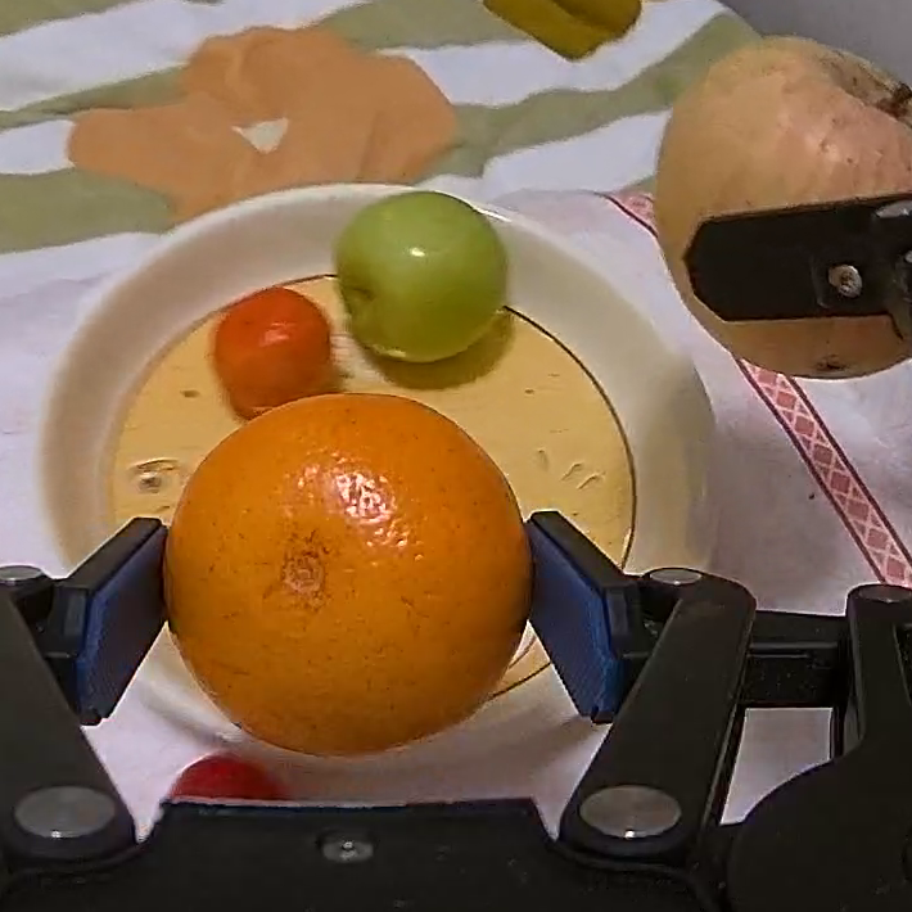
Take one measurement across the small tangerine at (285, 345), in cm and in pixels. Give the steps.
True size ≈ 3.8 cm
Opposite edges: (212, 369), (331, 330)
Apparent size = √((331 - 212)² + (369 - 330)²) = 125 px
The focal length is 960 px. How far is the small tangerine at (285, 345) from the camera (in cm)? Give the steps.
Distance from the camera = focal length · true size / apparent size = 960 · 3.8 / 125 = 29.2 cm
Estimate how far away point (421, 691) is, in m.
0.125
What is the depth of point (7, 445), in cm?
29.4
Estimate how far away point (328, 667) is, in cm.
12.3
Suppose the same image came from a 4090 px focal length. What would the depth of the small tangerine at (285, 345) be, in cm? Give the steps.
Distance from the camera = focal length · true size / apparent size = 4090 · 3.8 / 125 = 124.3 cm
